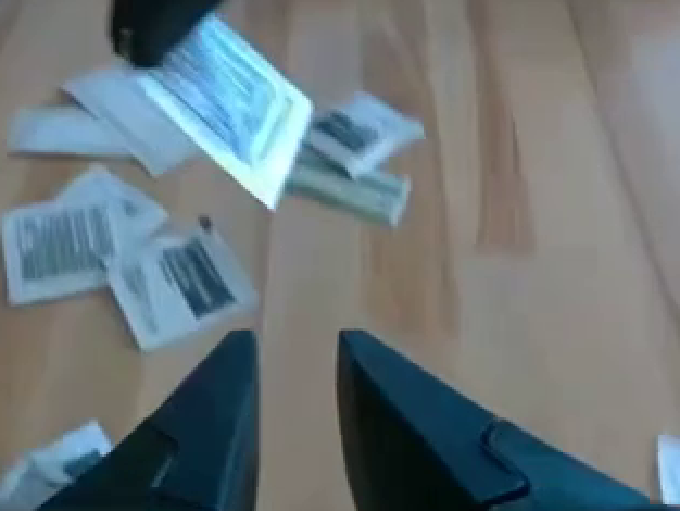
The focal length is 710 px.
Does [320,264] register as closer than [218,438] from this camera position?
No

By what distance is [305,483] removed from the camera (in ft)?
0.873

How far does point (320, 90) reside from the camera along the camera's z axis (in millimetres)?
407

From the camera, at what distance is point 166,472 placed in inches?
2.47

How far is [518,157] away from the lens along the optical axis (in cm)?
39.6

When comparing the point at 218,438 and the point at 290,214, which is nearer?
the point at 218,438

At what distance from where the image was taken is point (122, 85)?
1.253ft

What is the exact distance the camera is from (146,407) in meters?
0.272

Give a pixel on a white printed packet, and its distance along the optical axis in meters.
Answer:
(231,101), 0.159 meters

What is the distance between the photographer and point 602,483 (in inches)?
2.65

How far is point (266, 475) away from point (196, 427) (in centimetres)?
20.4

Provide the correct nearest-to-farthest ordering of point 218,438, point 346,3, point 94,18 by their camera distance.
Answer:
1. point 218,438
2. point 94,18
3. point 346,3

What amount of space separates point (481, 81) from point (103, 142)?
224mm

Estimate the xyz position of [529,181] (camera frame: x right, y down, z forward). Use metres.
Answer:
(0.097, -0.039, 0.385)

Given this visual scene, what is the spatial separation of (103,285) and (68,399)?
5.4 centimetres

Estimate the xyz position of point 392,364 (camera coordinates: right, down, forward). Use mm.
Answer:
(6, 14, 94)

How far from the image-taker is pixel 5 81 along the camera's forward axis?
0.373 m

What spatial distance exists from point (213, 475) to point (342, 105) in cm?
35.2
